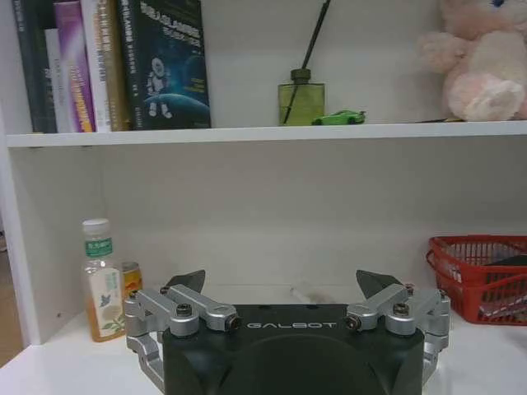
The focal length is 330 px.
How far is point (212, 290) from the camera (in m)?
0.727
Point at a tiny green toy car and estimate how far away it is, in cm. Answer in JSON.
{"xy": [347, 117], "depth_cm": 48.4}
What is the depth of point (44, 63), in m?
0.525
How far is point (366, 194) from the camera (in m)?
0.696
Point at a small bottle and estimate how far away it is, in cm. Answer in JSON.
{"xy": [103, 277], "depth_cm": 52.6}
